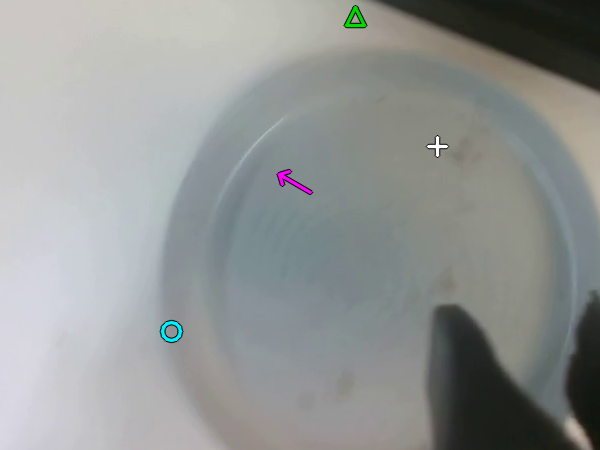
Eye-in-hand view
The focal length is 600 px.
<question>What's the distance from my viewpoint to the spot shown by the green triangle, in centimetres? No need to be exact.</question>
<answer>28</answer>
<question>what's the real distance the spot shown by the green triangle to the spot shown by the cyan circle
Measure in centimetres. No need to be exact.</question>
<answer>17</answer>
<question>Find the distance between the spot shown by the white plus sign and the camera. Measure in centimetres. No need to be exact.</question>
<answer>25</answer>
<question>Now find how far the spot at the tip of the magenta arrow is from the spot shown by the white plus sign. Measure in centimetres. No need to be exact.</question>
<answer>7</answer>
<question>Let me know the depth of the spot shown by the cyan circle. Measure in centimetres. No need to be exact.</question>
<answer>29</answer>
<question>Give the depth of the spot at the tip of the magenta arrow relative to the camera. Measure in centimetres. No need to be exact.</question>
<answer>28</answer>
